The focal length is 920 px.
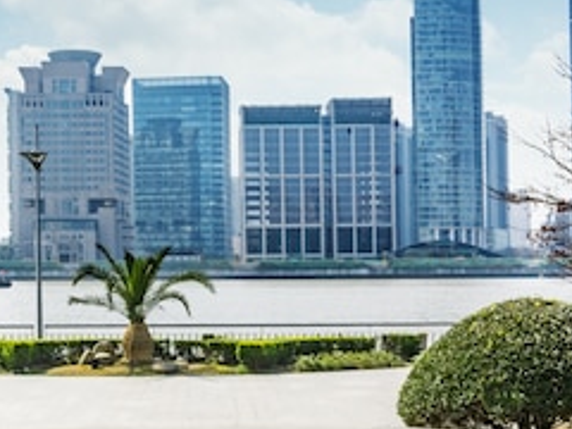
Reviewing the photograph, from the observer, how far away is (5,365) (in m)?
23.0

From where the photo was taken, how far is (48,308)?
7435cm

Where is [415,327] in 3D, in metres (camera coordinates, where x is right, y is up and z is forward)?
(4.29, -3.87, 32.07)

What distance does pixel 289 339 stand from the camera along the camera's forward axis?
2487cm

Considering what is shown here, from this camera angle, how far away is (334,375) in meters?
20.6

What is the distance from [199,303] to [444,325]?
36164mm

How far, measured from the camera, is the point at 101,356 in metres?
23.3

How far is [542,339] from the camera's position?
10.9 metres

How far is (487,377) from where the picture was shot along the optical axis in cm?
1080

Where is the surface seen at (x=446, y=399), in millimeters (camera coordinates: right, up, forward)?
(1835, -2165, 11043)

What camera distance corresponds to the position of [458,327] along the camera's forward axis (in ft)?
37.6

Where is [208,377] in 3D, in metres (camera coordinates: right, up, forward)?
(-1.72, -3.60, 20.10)

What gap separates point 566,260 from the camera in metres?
19.8
